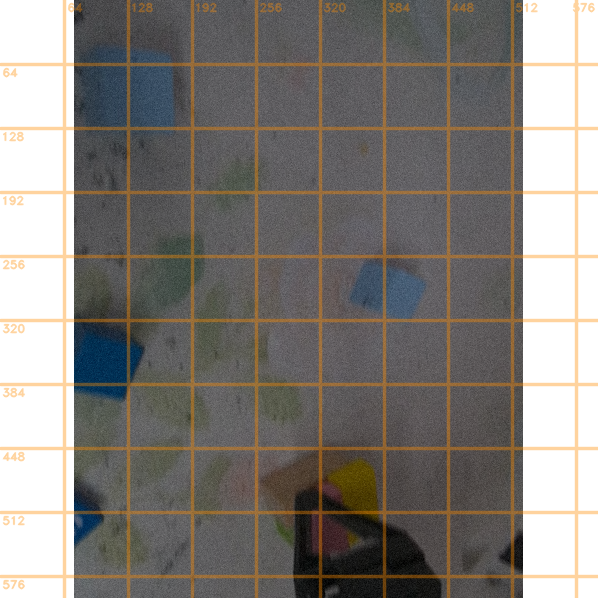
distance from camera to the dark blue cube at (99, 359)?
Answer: roughly 24.2cm
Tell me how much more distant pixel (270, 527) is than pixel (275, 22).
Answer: roughly 8.1cm
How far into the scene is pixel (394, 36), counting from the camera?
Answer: roughly 33.0cm
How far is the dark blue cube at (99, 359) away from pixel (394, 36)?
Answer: roughly 24.3cm
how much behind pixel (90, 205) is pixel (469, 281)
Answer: roughly 16.4cm
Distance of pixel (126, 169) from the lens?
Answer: roughly 26.2cm
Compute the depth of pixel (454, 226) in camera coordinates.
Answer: roughly 39.5cm
